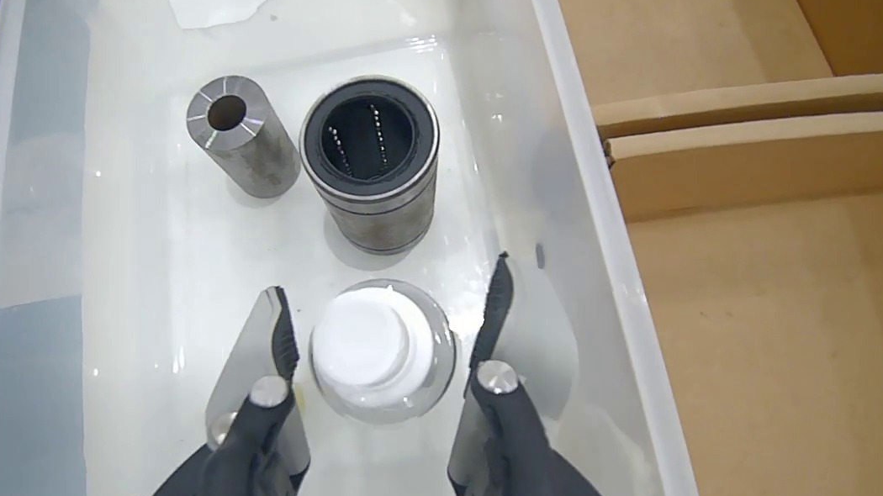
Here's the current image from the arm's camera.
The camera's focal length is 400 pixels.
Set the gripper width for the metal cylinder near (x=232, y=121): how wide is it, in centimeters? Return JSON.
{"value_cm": 3.5}
